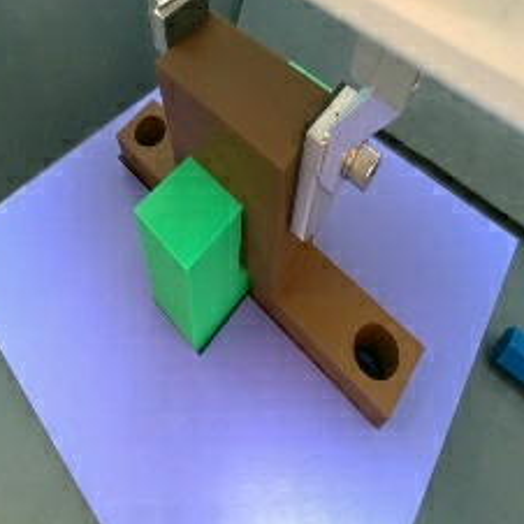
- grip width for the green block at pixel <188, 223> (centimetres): 6.1
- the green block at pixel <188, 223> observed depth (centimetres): 13.6
